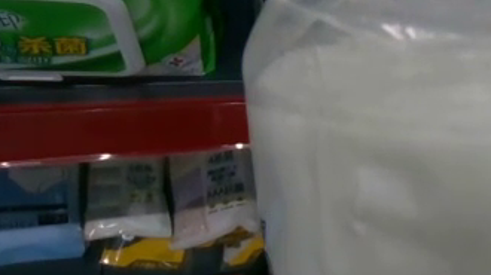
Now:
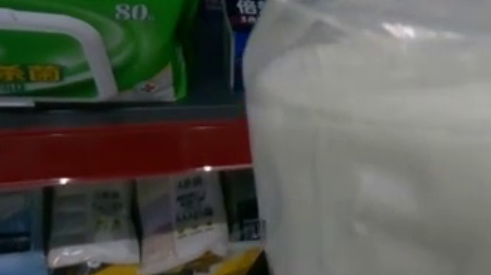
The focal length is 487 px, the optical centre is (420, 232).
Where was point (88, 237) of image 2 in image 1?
[122, 210]
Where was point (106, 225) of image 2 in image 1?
[139, 198]
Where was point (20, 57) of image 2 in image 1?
[44, 29]
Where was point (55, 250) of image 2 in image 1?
[91, 223]
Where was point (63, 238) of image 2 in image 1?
[98, 211]
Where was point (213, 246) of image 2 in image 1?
[244, 221]
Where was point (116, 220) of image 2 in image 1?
[149, 194]
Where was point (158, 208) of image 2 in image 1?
[190, 183]
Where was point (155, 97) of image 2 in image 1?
[183, 71]
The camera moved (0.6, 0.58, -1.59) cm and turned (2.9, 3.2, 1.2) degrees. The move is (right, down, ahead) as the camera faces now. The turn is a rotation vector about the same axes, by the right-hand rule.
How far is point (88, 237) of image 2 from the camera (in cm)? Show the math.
In image 1: (122, 210)
Lens distortion: small
Corrected for the turn = (122, 210) rotated by (-2.9, -3.2, -1.2) degrees = (83, 241)
Disparity in x = 83 - 88 = -5 px, too small to triangulate
Estimated depth ≈ 61.7 cm
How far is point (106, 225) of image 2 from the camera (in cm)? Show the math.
In image 1: (139, 198)
Lens distortion: small
Corrected for the turn = (139, 198) rotated by (-2.9, -3.2, -1.2) degrees = (102, 228)
Disparity in x = 102 - 106 = -4 px, too small to triangulate
Estimated depth ≈ 63.3 cm
